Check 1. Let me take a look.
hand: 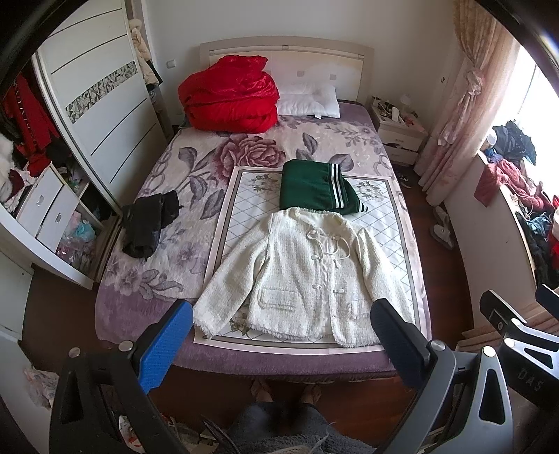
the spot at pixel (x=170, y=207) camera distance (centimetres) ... 90
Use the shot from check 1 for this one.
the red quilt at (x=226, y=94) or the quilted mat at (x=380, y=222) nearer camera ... quilted mat
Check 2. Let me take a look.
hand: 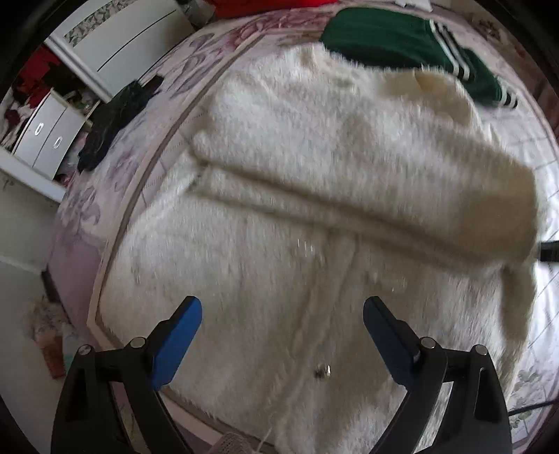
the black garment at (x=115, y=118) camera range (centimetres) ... 40
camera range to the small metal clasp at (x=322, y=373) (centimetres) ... 16
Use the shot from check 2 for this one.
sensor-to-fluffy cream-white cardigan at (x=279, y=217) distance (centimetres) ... 21
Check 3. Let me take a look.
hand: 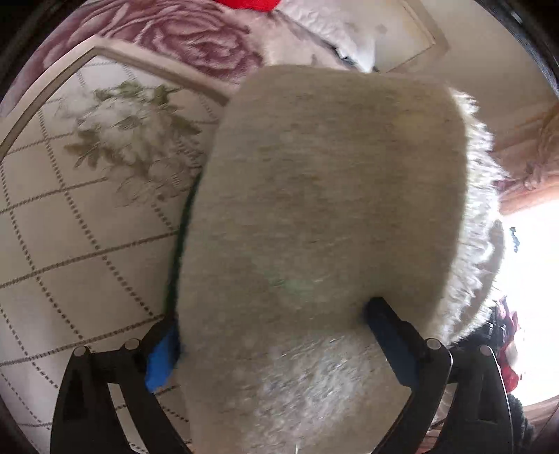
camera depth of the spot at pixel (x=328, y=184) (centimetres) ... 10
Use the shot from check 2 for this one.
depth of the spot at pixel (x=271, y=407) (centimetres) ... 16
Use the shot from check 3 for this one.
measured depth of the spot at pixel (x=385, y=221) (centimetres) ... 10
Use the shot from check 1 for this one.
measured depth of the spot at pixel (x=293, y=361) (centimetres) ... 60
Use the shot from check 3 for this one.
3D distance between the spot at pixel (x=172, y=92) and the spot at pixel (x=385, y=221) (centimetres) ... 22
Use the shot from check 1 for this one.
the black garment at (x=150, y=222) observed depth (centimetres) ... 81
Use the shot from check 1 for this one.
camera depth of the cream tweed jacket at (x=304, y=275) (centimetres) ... 75
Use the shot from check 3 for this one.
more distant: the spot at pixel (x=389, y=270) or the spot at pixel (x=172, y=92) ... spot at pixel (x=172, y=92)
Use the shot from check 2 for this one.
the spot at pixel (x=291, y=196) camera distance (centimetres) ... 21
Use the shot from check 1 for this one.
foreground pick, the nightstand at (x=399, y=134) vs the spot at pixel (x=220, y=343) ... spot at pixel (x=220, y=343)
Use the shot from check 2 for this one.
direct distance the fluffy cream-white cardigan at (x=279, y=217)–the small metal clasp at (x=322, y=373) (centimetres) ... 15
